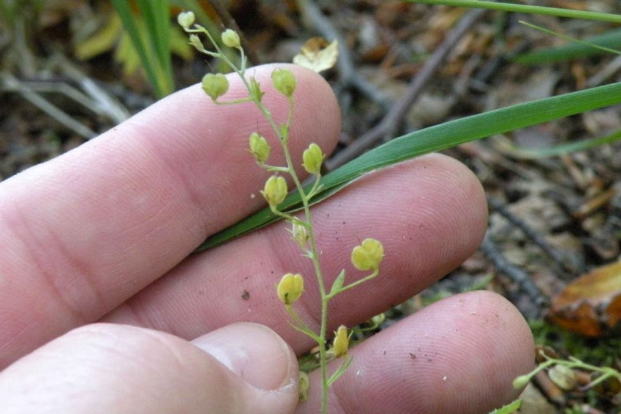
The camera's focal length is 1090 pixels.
Is the second plant sprig at (297, 223) or is the pale yellow withered leaf at (317, 55) the farther one from the camera?
The pale yellow withered leaf lies farther out.
how far away is the thin twig at (410, 94) from the camera in this shot
Roughly is fine.
About 287 millimeters.
What's the camera's distance to the dry brown leaf at (602, 297)? Roughly is fine.
Depth: 239 millimeters.
